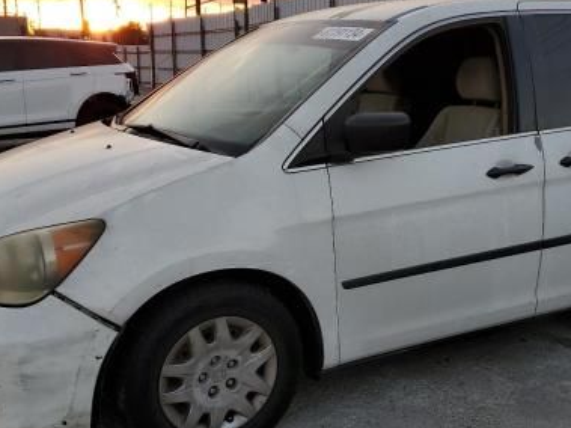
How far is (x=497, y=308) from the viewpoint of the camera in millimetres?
3392

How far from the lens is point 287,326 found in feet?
9.66

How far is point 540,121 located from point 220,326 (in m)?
1.71

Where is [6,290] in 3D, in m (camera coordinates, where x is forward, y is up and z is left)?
(2.63, -0.26, 0.92)

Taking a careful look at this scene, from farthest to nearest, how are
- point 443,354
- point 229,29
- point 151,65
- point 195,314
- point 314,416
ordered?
point 151,65, point 229,29, point 443,354, point 314,416, point 195,314

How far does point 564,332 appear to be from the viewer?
4148 millimetres

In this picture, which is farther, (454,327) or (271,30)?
(271,30)

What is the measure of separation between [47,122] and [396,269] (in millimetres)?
9285

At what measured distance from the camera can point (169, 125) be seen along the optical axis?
350cm

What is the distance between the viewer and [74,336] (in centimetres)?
259

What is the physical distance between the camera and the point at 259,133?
3.01 m

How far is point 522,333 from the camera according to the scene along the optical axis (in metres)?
4.13

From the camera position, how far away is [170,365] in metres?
2.78

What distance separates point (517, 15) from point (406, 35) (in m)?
0.63

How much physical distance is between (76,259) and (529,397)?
81.4 inches

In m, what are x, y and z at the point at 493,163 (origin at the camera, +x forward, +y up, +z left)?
(3.25, 0.22, -0.89)

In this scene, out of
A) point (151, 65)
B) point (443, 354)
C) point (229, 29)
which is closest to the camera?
point (443, 354)

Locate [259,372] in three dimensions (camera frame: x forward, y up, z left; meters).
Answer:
(2.97, -0.62, 0.10)

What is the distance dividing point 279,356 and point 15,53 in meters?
9.52

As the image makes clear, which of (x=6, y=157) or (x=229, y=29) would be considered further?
(x=229, y=29)

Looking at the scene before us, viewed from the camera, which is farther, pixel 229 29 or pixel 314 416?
pixel 229 29

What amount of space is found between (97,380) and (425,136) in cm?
171

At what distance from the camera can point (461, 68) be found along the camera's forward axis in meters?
3.63
